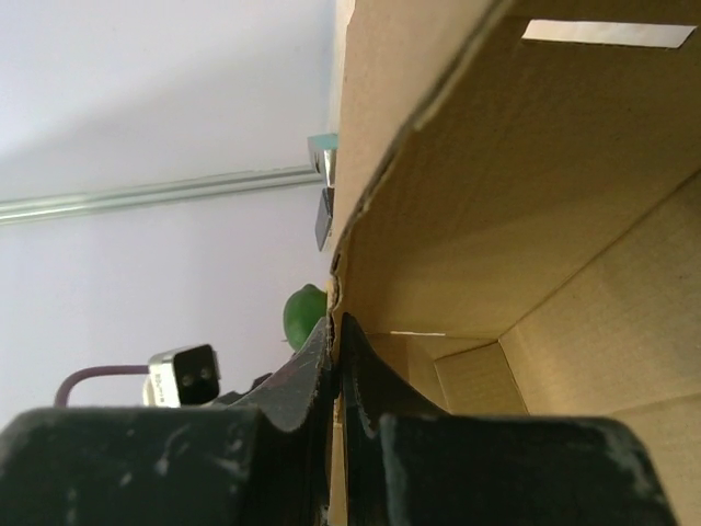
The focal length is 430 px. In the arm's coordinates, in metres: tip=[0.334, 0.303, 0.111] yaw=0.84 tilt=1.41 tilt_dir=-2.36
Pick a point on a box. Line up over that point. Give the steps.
Box: at (517, 210)
Where the gripper would land: (586, 292)
Offset right in the image ≈ -0.006 m
Offset up in the image ≈ 0.039 m
Image right, in the arm's axes = (cos(yaw), sin(yaw)) = (cos(0.84), sin(0.84)) = (0.667, 0.745)
Image up, in the arm's axes = (-sin(yaw), cos(yaw)) = (-0.745, 0.667)
Move = offset right × image right + offset up × image up = -0.006 × (0.667, 0.745) + 0.039 × (-0.745, 0.667) = (-0.033, 0.022) m
Target = tip + move = (0.334, 0.303) + (-0.033, 0.022) = (0.301, 0.325) m
Length of the move = √((-0.033)² + 0.022²) = 0.040 m
Already lined up (within 0.02 m)? 0.040 ≥ 0.02, so no
